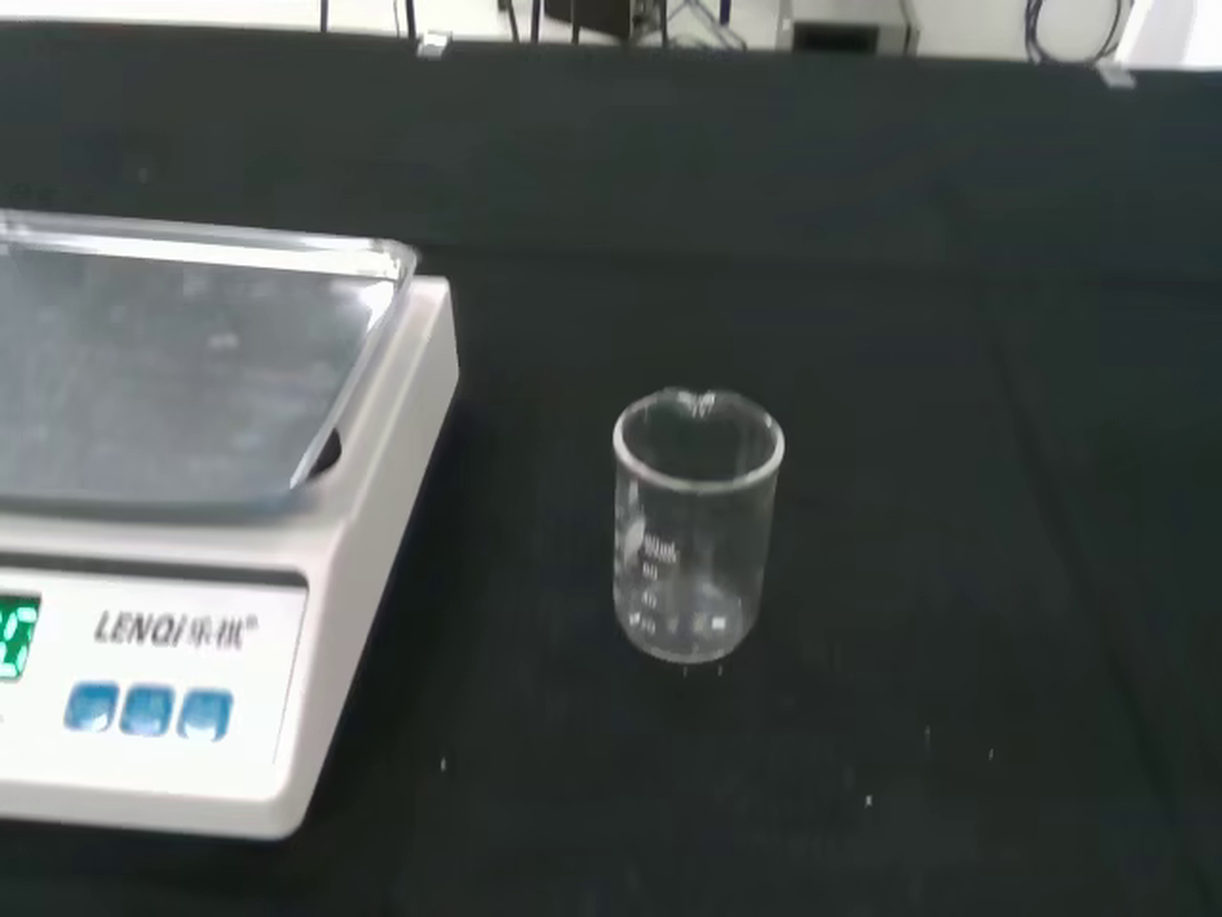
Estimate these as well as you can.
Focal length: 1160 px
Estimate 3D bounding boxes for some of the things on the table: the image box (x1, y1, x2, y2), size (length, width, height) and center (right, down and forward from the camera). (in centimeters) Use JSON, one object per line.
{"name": "clear glass beaker", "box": [613, 390, 785, 663], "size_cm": [5.4, 5.0, 7.5], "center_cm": [2.6, 2.2, 38.3]}

